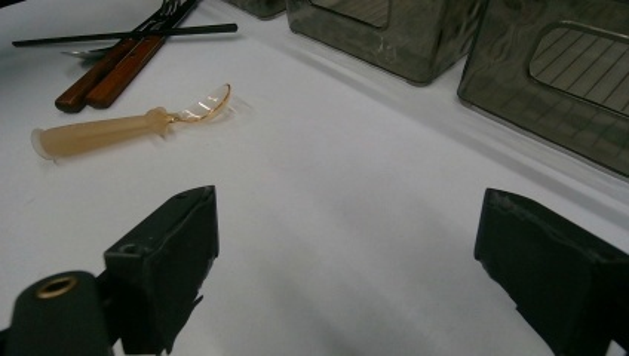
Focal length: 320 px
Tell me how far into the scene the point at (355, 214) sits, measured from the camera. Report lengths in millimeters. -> 164mm
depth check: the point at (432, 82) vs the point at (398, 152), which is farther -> the point at (432, 82)
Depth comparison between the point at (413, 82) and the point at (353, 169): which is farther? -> the point at (413, 82)
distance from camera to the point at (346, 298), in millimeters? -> 138mm
